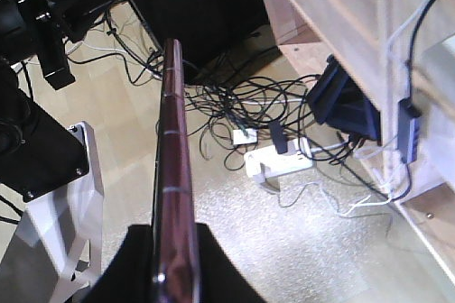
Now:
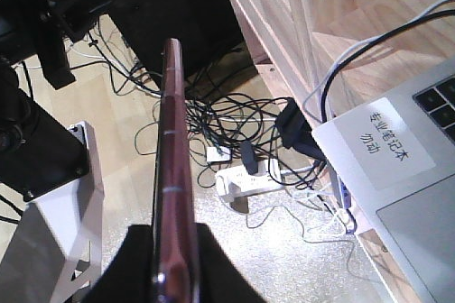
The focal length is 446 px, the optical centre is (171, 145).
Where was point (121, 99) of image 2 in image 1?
[138, 89]
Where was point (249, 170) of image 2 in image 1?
[279, 150]
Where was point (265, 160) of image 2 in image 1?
[294, 139]
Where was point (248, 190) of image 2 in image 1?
[279, 170]
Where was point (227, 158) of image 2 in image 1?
[254, 140]
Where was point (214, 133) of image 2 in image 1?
[238, 116]
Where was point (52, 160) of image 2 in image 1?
moved
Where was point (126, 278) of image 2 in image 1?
on the gripper
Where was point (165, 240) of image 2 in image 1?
on the gripper
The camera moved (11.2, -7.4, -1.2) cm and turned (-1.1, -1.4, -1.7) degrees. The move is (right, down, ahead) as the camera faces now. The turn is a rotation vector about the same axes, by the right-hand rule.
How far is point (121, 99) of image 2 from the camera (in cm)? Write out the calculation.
In image 1: (138, 89)
Lens distortion: small
Corrected for the turn = (138, 89) rotated by (1.1, 1.4, 1.7) degrees = (151, 80)
Shift in x = 151 − 121 = 30 px
Pixels from centre = 151 − 171 = -20 px
Depth = (focal length × move right − pixels from centre × move ahead) / shift = (446 × 11.2 − (-20) × (-1.2)) / 30 = (4995.2 − 24) / 30 = 4971.2 / 30 = 165.7 cm
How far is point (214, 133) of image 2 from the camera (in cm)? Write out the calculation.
In image 1: (238, 116)
Lens distortion: small
Corrected for the turn = (238, 116) rotated by (1.1, 1.4, 1.7) degrees = (250, 109)
Shift in x = 250 − 214 = 36 px
Pixels from centre = 250 − 171 = 79 px
Depth = (focal length × move right − pixels from centre × move ahead) / shift = (446 × 11.2 − 79 × (-1.2)) / 36 = (4995.2 − (-94.8)) / 36 = 5090 / 36 = 141.4 cm
